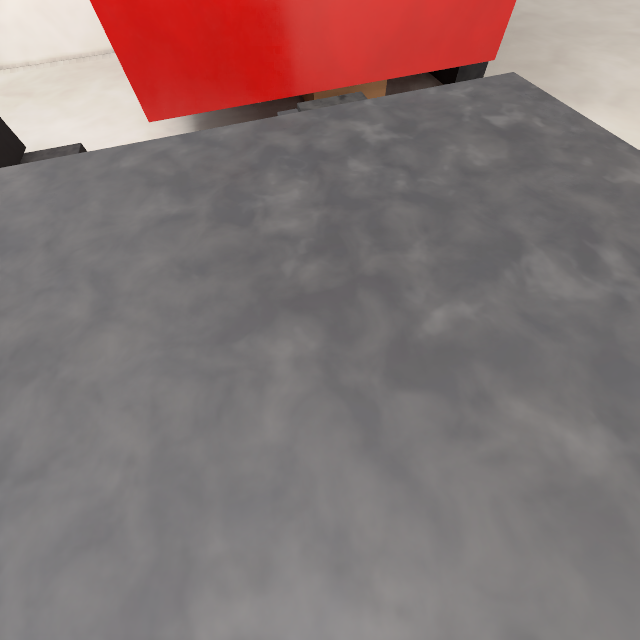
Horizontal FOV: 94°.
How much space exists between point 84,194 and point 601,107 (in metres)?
2.62

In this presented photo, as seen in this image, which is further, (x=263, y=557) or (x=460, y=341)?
(x=460, y=341)

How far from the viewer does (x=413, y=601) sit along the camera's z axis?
0.445 ft

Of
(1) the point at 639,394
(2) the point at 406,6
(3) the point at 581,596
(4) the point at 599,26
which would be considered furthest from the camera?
(4) the point at 599,26

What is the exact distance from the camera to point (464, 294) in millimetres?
223

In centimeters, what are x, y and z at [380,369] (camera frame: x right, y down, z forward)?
(4.0, 3.2, 19.5)

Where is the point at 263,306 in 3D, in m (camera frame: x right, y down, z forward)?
(-0.043, -0.010, 0.224)

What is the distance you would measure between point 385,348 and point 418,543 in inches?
4.20

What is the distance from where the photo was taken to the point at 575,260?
236mm

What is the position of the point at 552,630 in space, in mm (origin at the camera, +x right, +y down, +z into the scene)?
(101, 135, 129)

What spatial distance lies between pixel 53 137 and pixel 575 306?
8.665ft

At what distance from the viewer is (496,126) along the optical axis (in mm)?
344

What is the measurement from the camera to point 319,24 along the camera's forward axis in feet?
4.03

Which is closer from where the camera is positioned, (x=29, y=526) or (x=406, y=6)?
(x=29, y=526)

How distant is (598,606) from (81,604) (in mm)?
236

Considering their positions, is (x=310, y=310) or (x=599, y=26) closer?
(x=310, y=310)

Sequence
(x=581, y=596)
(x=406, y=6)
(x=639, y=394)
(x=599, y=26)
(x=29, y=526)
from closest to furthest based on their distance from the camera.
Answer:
(x=581, y=596)
(x=29, y=526)
(x=639, y=394)
(x=406, y=6)
(x=599, y=26)

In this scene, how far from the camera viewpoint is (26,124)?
190.3cm

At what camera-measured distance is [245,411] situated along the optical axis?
0.18m

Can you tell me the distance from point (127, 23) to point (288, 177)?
4.511ft

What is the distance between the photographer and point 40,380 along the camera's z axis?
0.656 feet

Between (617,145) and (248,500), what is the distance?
479mm

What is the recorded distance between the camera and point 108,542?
0.497ft
